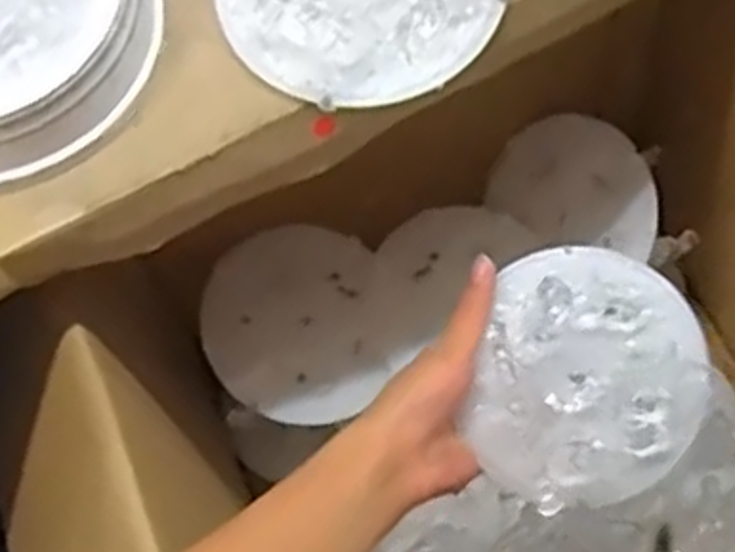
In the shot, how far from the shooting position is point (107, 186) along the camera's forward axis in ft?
1.57

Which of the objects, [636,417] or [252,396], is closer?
[636,417]

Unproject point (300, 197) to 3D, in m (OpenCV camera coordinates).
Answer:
(-0.042, -0.049, 0.693)

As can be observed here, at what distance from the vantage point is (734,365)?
0.80m

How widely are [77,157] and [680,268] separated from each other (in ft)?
1.50

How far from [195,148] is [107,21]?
6.4 centimetres

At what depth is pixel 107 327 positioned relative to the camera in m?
0.69

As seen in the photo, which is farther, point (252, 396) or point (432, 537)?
point (432, 537)

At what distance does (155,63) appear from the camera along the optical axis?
49.5cm

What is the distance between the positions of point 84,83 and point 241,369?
25.2 cm

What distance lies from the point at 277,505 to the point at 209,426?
0.802 ft

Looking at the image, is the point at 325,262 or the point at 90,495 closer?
the point at 90,495

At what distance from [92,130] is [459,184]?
327 mm

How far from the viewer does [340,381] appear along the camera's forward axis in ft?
2.22

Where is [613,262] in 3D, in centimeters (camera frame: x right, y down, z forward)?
(12.5, -0.7, 55.1)

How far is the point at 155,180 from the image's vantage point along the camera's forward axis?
47.4 centimetres

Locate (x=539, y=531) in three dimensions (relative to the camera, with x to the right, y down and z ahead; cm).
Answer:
(11.8, 17.6, 74.1)

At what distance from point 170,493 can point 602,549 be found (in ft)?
0.95

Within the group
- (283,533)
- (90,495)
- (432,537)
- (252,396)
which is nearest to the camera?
(283,533)

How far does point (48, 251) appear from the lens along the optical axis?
47.7cm

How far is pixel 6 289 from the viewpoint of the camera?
48.4 cm

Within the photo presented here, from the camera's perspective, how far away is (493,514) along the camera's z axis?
2.453 ft

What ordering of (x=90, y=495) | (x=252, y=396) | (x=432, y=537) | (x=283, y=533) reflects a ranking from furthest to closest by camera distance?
(x=432, y=537) → (x=252, y=396) → (x=90, y=495) → (x=283, y=533)
